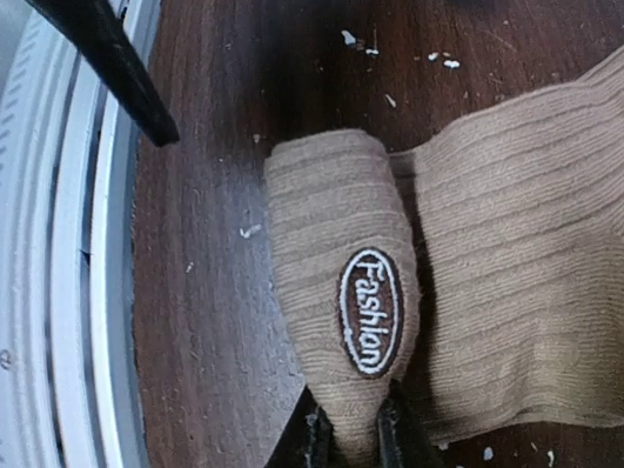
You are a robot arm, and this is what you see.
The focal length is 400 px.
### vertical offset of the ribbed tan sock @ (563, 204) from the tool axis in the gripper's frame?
44 millimeters up

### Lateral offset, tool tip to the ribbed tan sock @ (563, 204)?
55 millimeters to the right

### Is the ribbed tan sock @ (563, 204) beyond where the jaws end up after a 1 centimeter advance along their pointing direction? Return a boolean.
true

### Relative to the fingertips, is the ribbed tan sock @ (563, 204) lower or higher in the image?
higher

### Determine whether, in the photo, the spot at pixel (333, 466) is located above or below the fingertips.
below

